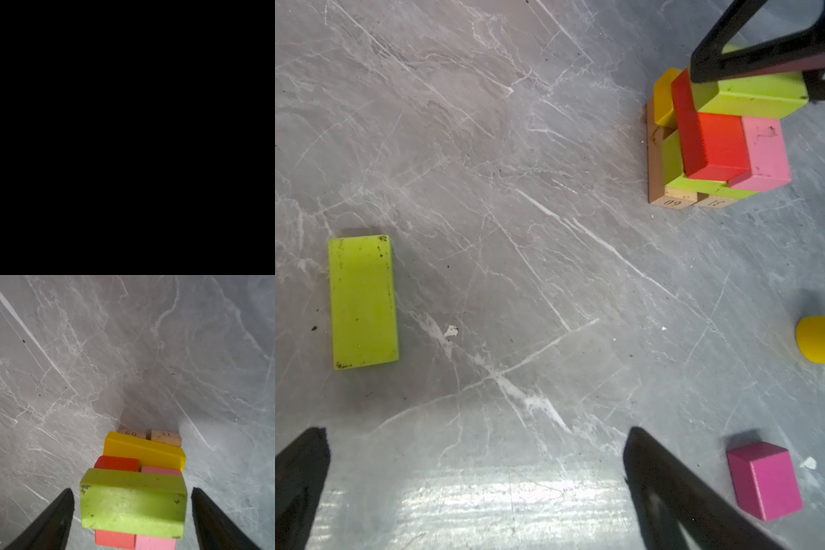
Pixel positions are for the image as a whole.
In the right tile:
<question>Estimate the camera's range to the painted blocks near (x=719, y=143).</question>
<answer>About 20.1 cm</answer>
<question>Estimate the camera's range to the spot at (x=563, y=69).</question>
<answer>About 22.5 cm</answer>
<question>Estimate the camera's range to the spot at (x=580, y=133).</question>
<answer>About 22.1 cm</answer>
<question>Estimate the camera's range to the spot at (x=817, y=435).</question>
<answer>About 25.7 cm</answer>
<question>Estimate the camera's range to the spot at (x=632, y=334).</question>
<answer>About 21.2 cm</answer>
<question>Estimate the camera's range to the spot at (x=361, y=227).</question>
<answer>About 15.2 cm</answer>
